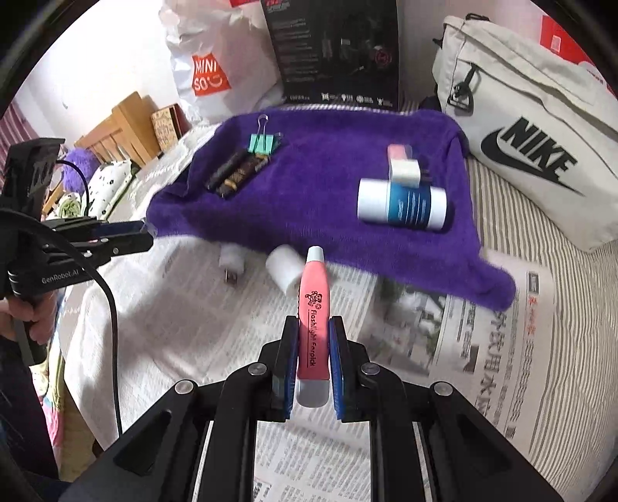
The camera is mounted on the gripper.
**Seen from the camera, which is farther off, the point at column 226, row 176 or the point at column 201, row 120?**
point at column 201, row 120

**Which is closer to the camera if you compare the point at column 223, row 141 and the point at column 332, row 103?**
point at column 223, row 141

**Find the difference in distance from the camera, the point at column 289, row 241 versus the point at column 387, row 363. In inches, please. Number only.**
1.4

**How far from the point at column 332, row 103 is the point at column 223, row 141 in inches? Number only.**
8.0

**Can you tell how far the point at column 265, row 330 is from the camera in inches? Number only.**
7.1

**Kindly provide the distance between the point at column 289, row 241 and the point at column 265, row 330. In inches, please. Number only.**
2.9

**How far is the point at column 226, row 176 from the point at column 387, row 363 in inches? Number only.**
10.8

